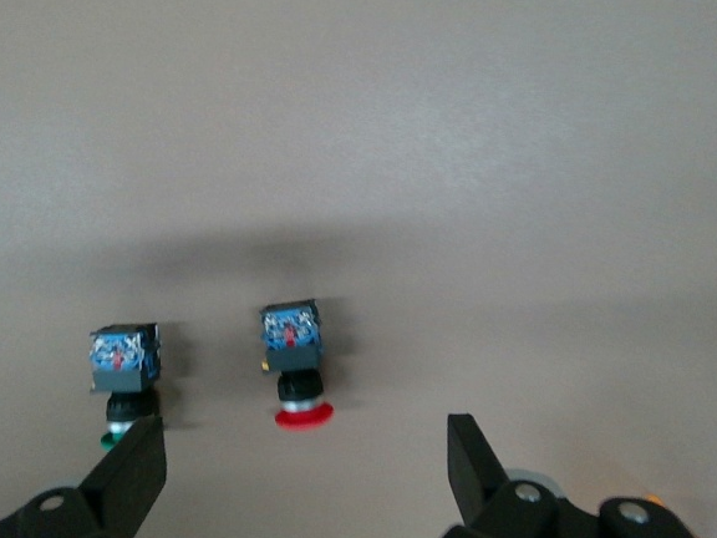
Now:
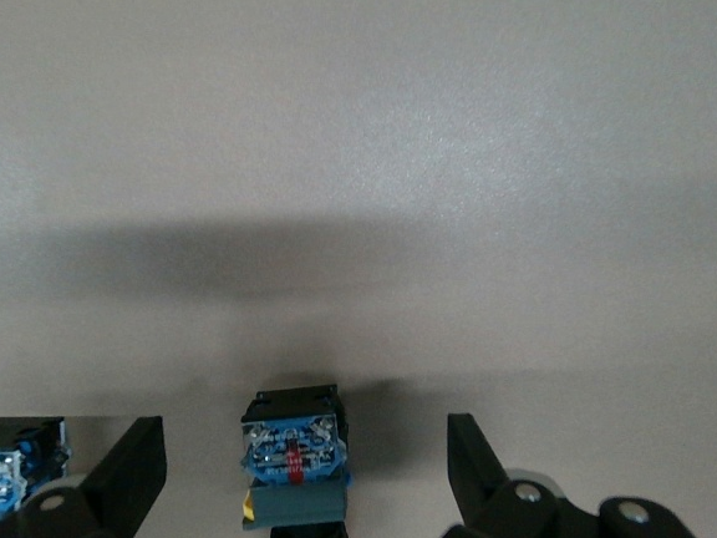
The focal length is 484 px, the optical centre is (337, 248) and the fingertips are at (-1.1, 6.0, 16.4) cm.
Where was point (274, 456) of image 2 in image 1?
[278, 332]
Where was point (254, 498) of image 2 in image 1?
[268, 357]
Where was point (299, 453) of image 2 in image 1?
[291, 330]
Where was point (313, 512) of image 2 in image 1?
[301, 363]
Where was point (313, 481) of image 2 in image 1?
[299, 345]
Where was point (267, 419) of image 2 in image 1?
[273, 311]
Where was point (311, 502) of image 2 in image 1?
[300, 357]
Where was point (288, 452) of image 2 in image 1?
[285, 330]
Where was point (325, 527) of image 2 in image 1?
[309, 375]
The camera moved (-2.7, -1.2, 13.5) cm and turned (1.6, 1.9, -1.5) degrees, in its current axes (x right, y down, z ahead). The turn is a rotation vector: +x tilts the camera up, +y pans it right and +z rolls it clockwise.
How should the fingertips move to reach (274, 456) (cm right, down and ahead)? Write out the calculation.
In image 1: (278, 332)
Lens distortion: small
Corrected for the turn = (278, 332) rotated by (-1.6, -1.9, 1.5) degrees = (259, 345)
Shift in y = 345 - 456 = -111 px
Pixels from centre = 345 - 248 = 97 px
Depth = (focal length · move down - pixels from centre · move ahead) / shift = (484 · (-1.2) - 97 · 13.5) / (-111) = (-580.8 - 1309.5) / (-111) = -1890.3 / (-111) = 17.0 cm
Right of the camera = (x - centre x) · depth / focal length = (274 - 337) · 17.0 / 484 = -2.2 cm
Down from the camera = (y - centre y) · depth / focal length = (456 - 248) · 17.0 / 484 = 7.3 cm
From the fingertips = (right, down, depth) - fingertips = (-2.2, 7.3, 17.0) - (-1.1, 6.0, 16.4) = (-1.1, 1.3, 0.6) cm
If I closed now, would that point be between the fingertips? maybe
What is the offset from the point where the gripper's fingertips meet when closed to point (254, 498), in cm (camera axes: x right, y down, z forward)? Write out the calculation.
In image 1: (268, 357)
Lens distortion: small
Corrected for the turn = (268, 357) rotated by (-1.6, -1.9, 1.5) degrees = (248, 370)
Shift in y = 370 - 498 = -128 px
Pixels from centre = 370 - 248 = 122 px
Depth = (focal length · move down - pixels from centre · move ahead) / shift = (484 · (-1.2) - 122 · 13.5) / (-128) = (-580.8 - 1647) / (-128) = -2227.8 / (-128) = 17.4 cm
Right of the camera = (x - centre x) · depth / focal length = (254 - 337) · 17.4 / 484 = -3.0 cm
Down from the camera = (y - centre y) · depth / focal length = (498 - 248) · 17.4 / 484 = 9.0 cm
From the fingertips = (right, down, depth) - fingertips = (-3.0, 9.0, 17.4) - (-1.1, 6.0, 16.4) = (-1.9, 3.0, 1.0) cm
If I closed now, would that point be between the fingertips? no
